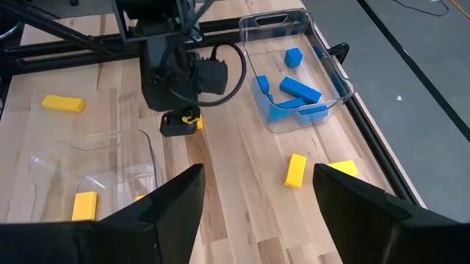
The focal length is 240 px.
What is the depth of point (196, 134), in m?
0.488
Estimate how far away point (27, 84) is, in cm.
52.9
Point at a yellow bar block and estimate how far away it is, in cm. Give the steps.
Pixel: (84, 213)
Endpoints: (74, 205), (96, 207)
Apparent size = sqrt((96 - 74)^2 + (207 - 205)^2) = 22 px
Real size: about 3.5 cm
Distance = focal length * real size / apparent size = 240 * 3.5 / 22 = 38.2 cm
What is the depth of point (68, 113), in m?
0.498
